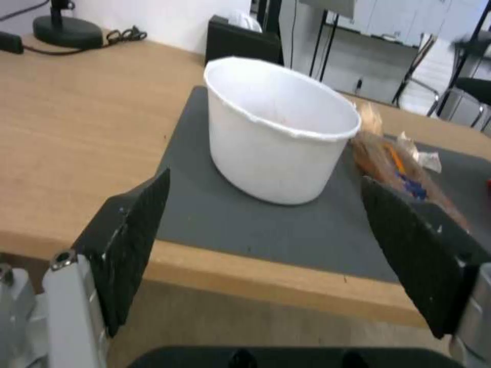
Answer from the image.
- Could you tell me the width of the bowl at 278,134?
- Around 0.181 meters across.
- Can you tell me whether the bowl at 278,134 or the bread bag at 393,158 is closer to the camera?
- Pretty sure it's the bowl.
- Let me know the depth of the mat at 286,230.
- Close to 0.309 meters.
